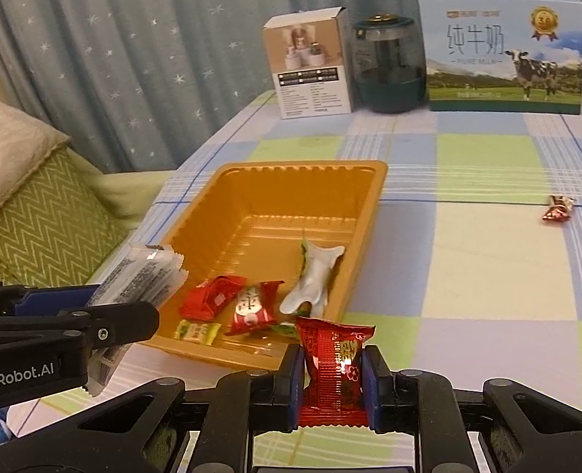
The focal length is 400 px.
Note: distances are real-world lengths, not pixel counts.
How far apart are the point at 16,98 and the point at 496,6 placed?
5.030 ft

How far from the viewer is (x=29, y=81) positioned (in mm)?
1160

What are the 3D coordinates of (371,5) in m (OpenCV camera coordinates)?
(0.169, -0.525, 0.812)

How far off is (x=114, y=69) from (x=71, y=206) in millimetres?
425

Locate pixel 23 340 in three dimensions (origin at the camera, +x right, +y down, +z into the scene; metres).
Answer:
(-0.091, 0.033, 0.113)

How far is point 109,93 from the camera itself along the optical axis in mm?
1145

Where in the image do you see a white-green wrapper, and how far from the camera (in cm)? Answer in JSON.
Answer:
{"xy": [312, 277], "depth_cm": 38.1}

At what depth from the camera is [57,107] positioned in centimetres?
122.4

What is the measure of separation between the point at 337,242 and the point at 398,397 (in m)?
0.361

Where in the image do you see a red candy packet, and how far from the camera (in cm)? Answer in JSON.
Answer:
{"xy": [334, 374], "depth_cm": 13.3}

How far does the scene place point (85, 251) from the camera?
3.620ft

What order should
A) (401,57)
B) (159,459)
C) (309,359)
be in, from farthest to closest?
(401,57) → (309,359) → (159,459)

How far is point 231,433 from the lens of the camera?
0.225ft

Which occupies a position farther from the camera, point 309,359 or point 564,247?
point 564,247

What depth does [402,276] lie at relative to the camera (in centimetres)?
39.2

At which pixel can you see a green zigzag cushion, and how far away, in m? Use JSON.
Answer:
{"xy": [42, 229], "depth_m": 1.012}

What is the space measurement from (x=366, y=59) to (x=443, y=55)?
0.128m

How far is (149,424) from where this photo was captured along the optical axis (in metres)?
0.070

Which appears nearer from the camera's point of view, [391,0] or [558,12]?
[558,12]

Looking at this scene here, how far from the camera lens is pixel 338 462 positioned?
26.5 centimetres
